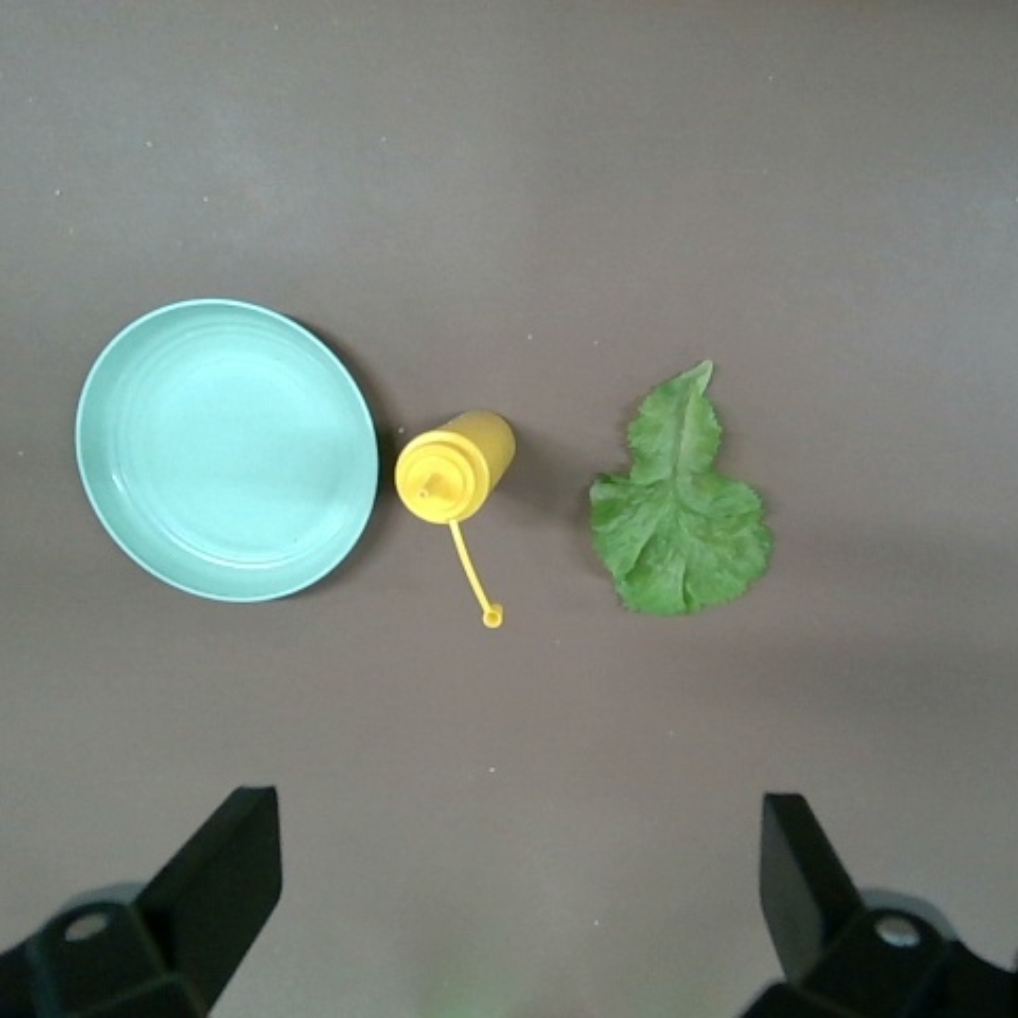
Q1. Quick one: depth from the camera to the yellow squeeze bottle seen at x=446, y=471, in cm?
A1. Approximately 39.9cm

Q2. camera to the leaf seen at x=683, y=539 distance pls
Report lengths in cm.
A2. Approximately 55.1cm

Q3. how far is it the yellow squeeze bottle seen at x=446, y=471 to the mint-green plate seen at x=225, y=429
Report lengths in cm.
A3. Approximately 22.7cm

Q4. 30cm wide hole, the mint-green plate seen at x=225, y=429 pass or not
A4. Yep

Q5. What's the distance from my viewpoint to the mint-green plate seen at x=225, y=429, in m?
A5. Approximately 0.545m

